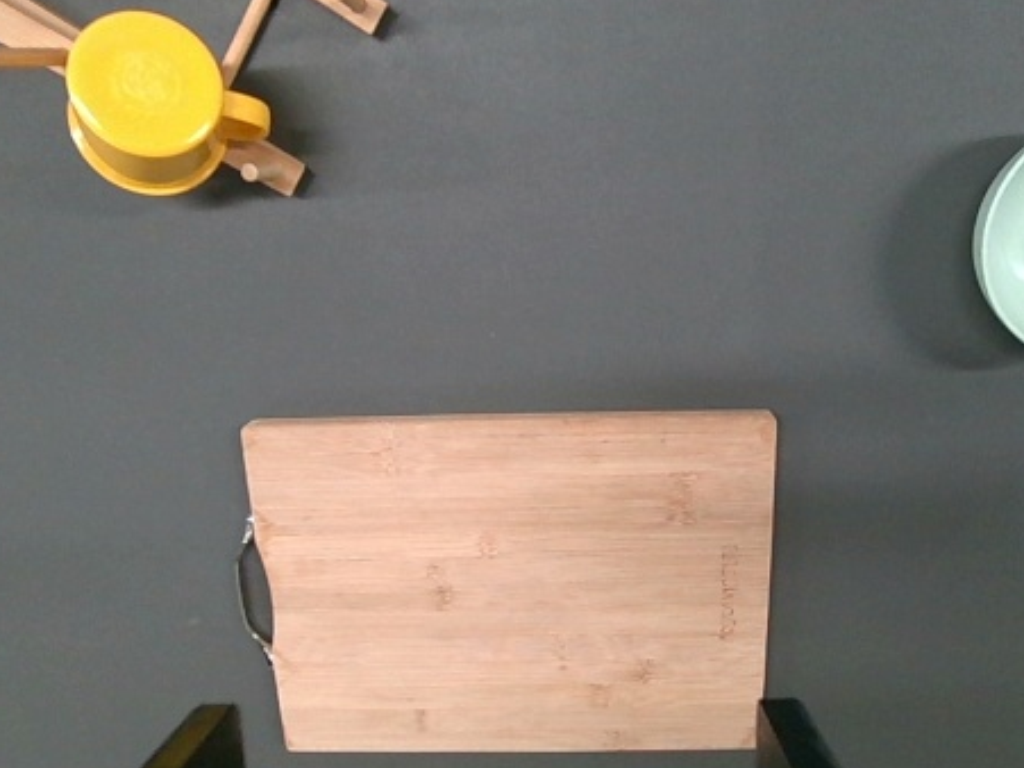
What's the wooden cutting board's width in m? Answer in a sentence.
The true width of the wooden cutting board is 0.326 m.
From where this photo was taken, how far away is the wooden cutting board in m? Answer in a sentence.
The estimated depth of the wooden cutting board from the camera is 0.574 m.
